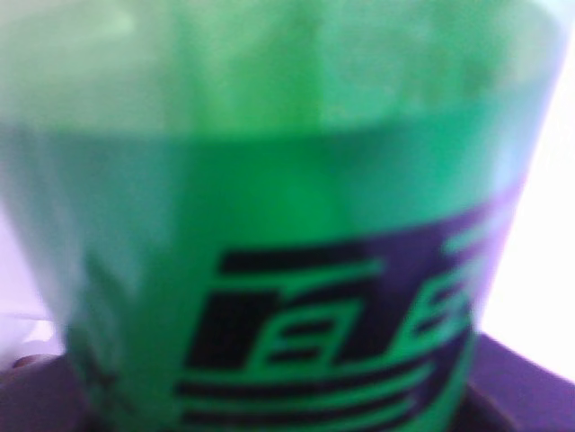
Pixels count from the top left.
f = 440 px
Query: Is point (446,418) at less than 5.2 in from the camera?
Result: Yes.
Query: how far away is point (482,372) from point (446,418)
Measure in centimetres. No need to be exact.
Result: About 1 cm.
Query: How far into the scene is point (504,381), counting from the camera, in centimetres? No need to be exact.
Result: About 7 cm.
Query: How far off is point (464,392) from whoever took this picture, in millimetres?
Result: About 62 mm.
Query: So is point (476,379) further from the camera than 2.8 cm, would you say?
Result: Yes.
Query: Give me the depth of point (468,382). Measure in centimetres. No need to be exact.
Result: About 6 cm.
